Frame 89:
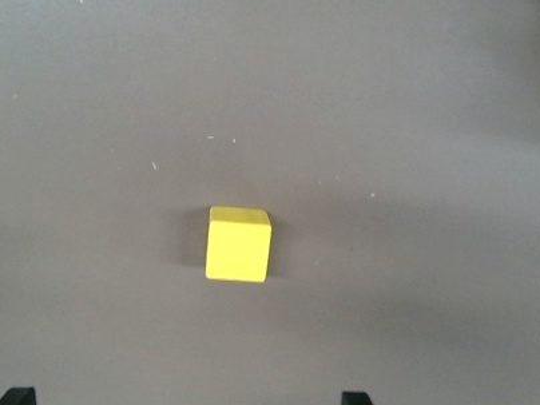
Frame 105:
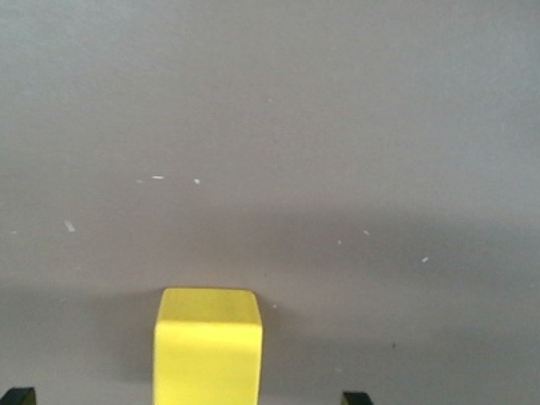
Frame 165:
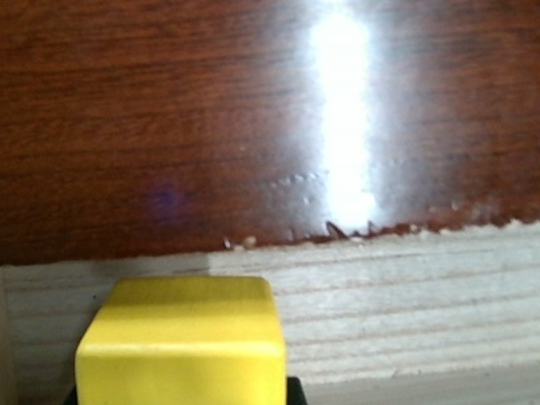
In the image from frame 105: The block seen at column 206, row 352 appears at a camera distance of 23.6 centimeters.
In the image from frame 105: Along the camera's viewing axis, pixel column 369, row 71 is 27.0 centimeters out.
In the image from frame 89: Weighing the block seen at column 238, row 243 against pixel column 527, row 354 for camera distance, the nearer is the block seen at column 238, row 243.
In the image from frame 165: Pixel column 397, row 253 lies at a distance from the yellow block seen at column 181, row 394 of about 13.2 centimeters.
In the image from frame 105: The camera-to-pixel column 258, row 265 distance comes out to 28.3 centimeters.
